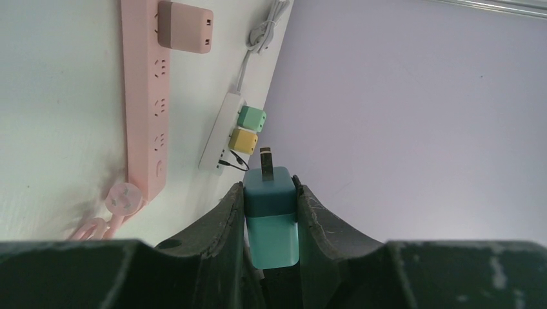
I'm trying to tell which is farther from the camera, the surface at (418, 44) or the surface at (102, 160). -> the surface at (418, 44)
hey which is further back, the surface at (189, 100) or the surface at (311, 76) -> the surface at (311, 76)
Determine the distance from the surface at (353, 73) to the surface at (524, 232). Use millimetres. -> about 640 millimeters
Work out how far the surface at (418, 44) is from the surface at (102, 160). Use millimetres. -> about 832 millimeters
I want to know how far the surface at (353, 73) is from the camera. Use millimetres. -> about 815 millimeters
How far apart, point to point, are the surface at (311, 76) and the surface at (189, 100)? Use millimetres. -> about 513 millimeters
